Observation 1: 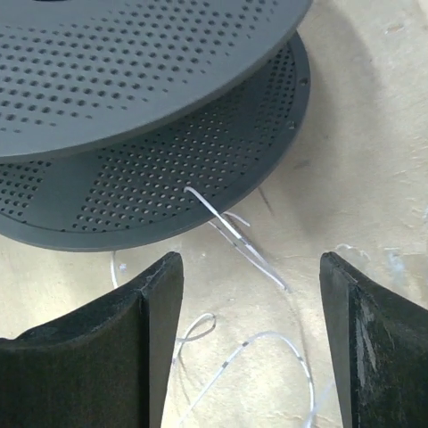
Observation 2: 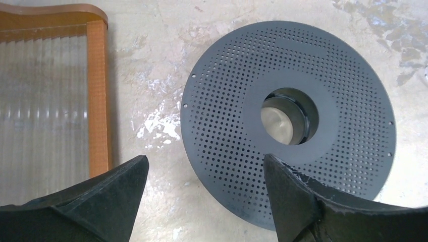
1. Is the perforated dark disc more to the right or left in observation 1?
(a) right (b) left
b
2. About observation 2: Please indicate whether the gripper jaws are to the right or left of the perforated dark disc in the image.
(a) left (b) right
a
